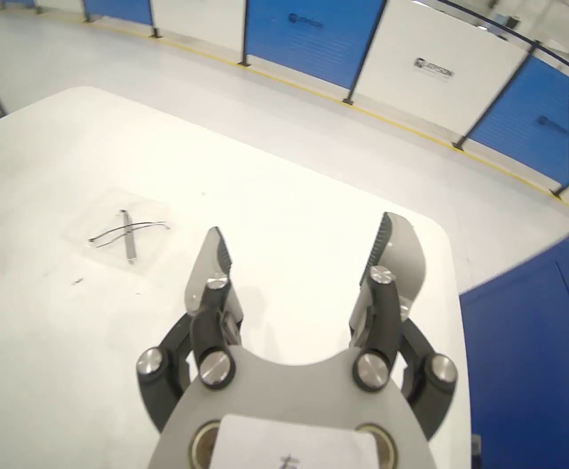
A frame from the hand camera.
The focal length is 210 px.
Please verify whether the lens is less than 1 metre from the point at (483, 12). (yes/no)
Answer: No.
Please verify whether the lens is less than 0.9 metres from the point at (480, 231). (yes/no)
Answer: No.
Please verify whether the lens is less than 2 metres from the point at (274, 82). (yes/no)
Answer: No.
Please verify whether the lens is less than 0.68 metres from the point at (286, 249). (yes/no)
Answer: Yes.
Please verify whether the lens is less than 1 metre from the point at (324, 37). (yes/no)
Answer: No.
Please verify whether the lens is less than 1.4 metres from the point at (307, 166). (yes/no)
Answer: No.
